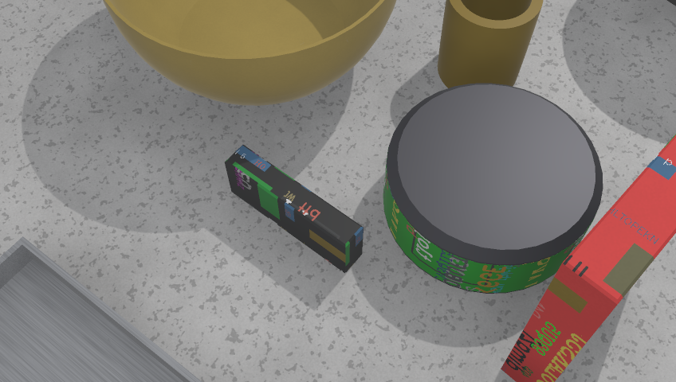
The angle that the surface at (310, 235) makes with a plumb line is 0 deg.
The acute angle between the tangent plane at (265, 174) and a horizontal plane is 0 deg.
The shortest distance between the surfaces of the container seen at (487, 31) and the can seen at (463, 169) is 1.4 cm.
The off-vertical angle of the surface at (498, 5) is 1 deg.
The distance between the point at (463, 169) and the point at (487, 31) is 6.3 cm.
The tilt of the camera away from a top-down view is 31 deg.
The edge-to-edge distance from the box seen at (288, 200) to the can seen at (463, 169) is 1.4 cm.
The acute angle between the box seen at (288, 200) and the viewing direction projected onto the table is 51 deg.
